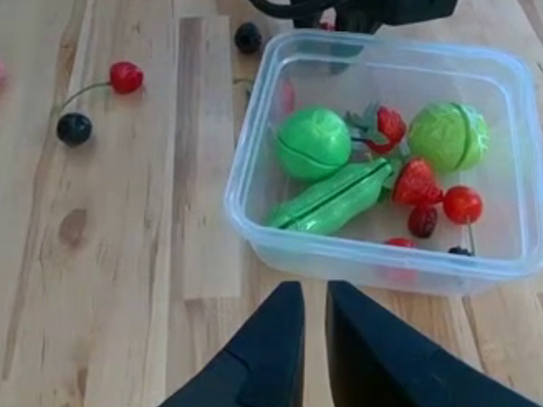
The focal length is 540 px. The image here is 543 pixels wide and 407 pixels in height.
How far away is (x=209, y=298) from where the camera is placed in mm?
326

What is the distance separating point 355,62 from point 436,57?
5.6 centimetres

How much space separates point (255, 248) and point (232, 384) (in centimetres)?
25.9

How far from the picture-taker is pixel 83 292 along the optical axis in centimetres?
32.8

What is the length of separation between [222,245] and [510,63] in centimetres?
23.1

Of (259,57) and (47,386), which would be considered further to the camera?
(259,57)

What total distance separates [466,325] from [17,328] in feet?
0.876

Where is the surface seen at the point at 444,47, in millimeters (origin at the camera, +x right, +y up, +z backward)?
(119, 108, -376)

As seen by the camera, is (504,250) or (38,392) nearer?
(38,392)

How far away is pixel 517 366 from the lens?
0.304 meters

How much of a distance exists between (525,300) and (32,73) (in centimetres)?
41.0

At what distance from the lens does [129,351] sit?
12.06 inches

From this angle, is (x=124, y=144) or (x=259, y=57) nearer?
(x=124, y=144)

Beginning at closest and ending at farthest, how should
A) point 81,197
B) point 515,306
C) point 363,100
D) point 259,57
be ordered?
point 515,306 → point 81,197 → point 363,100 → point 259,57

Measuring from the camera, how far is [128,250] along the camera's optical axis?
34.6 centimetres

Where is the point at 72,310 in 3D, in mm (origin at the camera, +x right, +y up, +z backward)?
(-121, -65, -321)

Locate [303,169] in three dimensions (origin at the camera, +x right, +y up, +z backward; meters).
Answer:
(0.022, 0.024, -0.380)

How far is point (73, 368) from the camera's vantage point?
300mm

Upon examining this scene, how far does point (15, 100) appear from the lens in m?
0.427

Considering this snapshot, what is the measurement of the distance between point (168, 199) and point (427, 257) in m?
0.177

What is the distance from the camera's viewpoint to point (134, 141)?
1.318 feet

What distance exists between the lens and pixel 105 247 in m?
0.347

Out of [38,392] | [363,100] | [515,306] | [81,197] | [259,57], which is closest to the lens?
[38,392]
